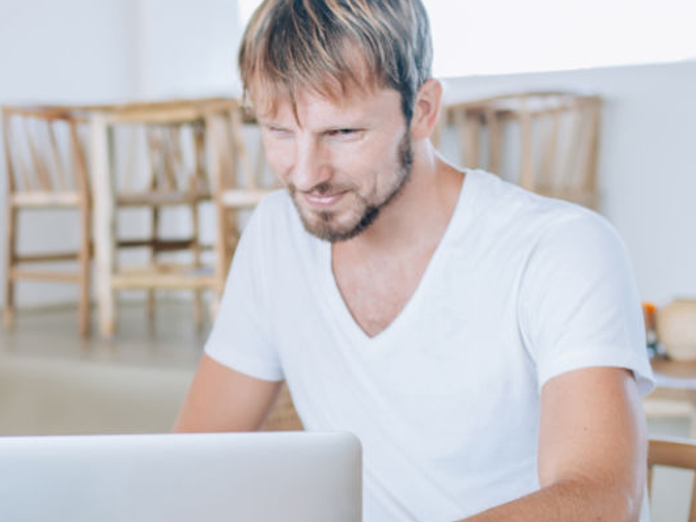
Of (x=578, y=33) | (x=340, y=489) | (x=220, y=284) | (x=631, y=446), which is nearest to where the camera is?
(x=340, y=489)

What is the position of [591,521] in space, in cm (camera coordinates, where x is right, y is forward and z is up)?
(20, 122, -21)

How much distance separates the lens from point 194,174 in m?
5.63

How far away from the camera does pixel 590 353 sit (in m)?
1.38

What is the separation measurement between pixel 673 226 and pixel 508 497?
150 inches

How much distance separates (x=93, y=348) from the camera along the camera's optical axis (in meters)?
4.57

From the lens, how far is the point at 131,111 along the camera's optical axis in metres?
4.60

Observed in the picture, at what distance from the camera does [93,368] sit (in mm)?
4128

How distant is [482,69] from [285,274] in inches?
184

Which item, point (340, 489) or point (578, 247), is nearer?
point (340, 489)

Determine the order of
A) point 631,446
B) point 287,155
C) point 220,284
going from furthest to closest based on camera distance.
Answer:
point 220,284 > point 287,155 > point 631,446

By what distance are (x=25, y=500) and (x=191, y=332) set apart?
4.24 meters

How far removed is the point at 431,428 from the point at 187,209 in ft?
17.0

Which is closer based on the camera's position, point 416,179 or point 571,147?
point 416,179

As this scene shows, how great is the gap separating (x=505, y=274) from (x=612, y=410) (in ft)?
0.66

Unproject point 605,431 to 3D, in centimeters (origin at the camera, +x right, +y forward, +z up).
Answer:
(23, 133, -15)

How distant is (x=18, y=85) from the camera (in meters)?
5.99

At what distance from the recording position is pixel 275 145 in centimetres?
158

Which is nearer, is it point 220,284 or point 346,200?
point 346,200

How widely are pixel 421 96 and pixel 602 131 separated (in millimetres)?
3814

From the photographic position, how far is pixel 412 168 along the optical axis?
1572 millimetres

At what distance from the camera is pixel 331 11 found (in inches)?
60.0

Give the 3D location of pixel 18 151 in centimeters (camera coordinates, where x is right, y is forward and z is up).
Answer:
(-134, 588, 45)
